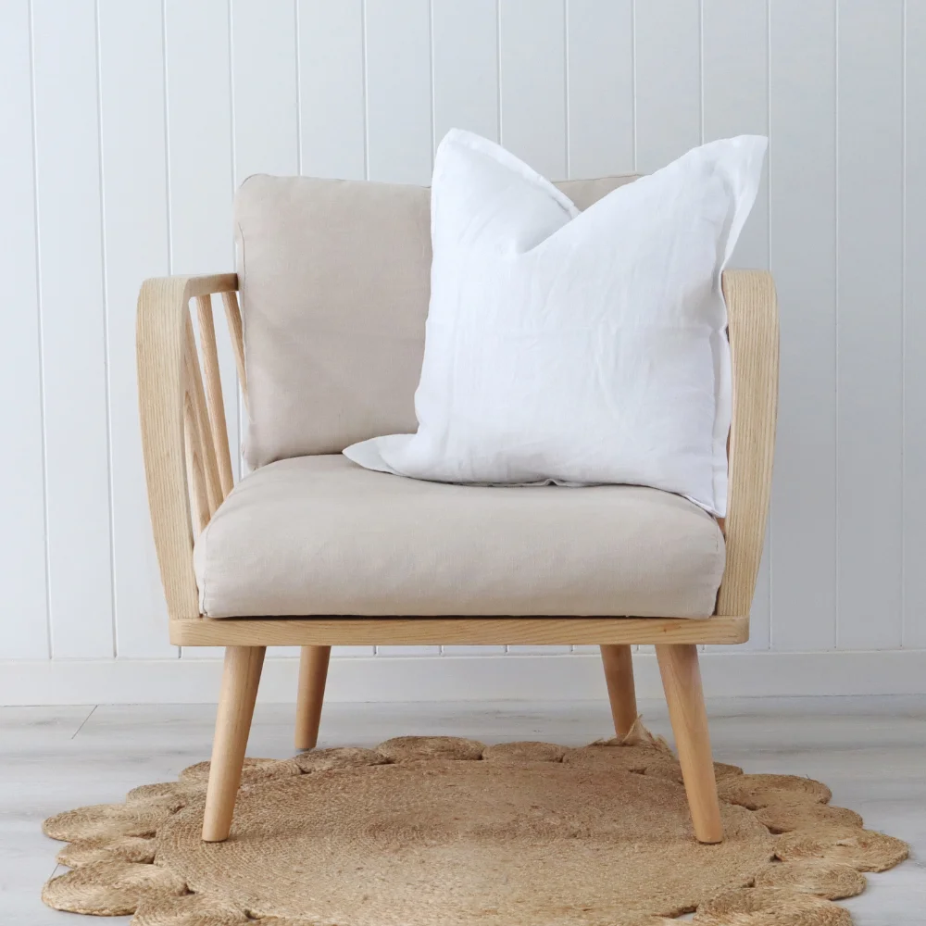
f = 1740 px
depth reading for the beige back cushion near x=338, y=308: 2.26 m
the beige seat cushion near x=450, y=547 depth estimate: 1.82 m
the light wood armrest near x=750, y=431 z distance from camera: 1.86 m
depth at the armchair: 1.85 m
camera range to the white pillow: 1.99 m
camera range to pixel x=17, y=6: 2.60 m
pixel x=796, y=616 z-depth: 2.68 m
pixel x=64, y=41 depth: 2.61 m
